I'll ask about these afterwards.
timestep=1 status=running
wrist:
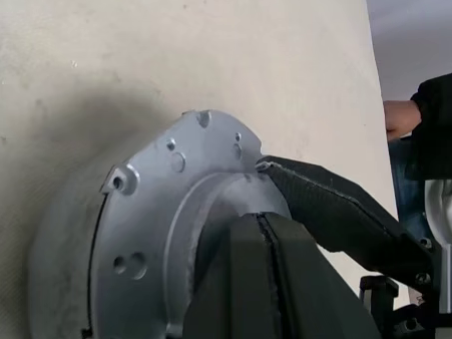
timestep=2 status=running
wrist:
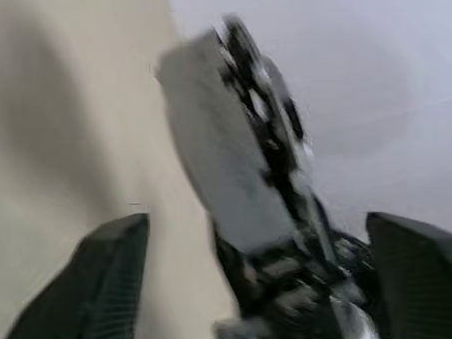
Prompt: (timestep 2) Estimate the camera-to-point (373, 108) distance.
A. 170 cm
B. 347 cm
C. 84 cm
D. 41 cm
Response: C. 84 cm

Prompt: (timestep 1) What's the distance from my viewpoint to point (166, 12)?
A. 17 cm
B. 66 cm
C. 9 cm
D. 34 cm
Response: A. 17 cm

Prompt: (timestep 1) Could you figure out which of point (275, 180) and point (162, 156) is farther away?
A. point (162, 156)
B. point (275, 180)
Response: B. point (275, 180)

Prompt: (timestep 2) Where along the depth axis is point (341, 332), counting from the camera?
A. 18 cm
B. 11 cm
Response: A. 18 cm

